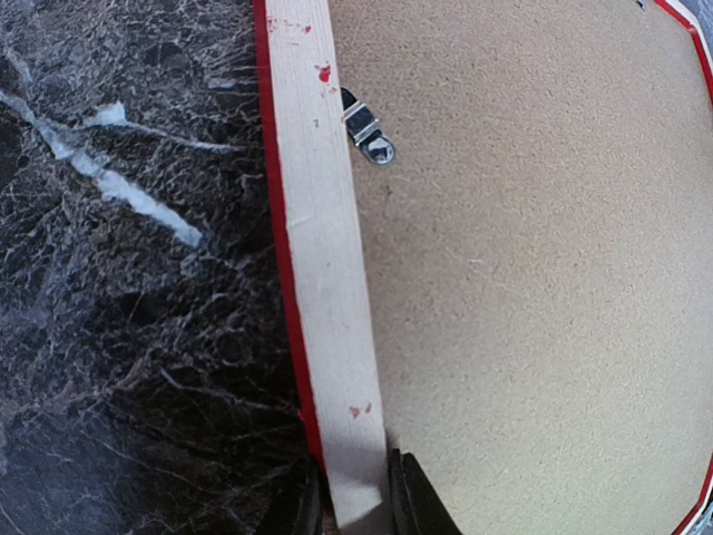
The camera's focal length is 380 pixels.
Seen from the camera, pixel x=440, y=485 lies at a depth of 10.5 centimeters.
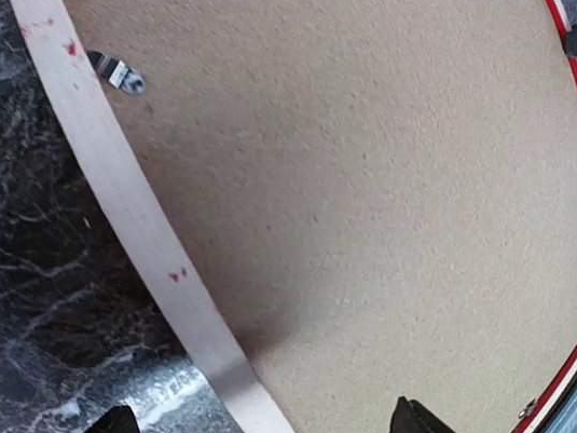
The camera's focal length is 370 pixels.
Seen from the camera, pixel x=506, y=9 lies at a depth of 17.9 centimeters.
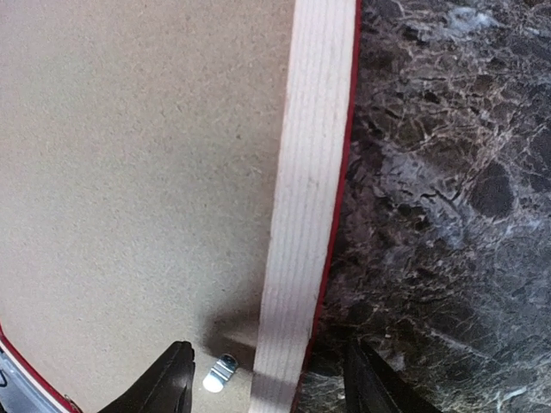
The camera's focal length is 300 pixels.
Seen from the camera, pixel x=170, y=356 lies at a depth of 8.0 centimeters.
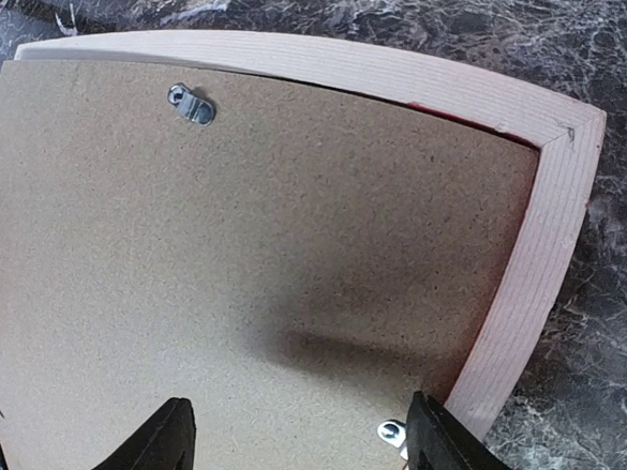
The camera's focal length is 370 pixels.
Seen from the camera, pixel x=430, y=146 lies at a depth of 10.2 centimeters.
